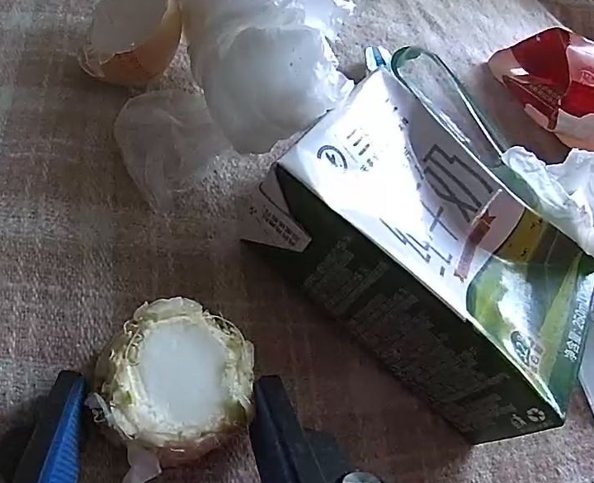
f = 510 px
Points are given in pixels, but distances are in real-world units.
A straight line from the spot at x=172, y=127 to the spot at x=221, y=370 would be 7.7 cm long.
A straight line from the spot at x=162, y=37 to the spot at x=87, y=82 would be 3.9 cm long.
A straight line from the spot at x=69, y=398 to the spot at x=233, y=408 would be 3.6 cm long.
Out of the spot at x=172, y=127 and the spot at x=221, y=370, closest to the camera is the spot at x=221, y=370.
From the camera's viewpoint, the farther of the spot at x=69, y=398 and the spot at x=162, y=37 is the spot at x=162, y=37.
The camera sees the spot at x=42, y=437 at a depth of 8.1 cm.
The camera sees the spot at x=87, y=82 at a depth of 16.8 cm.
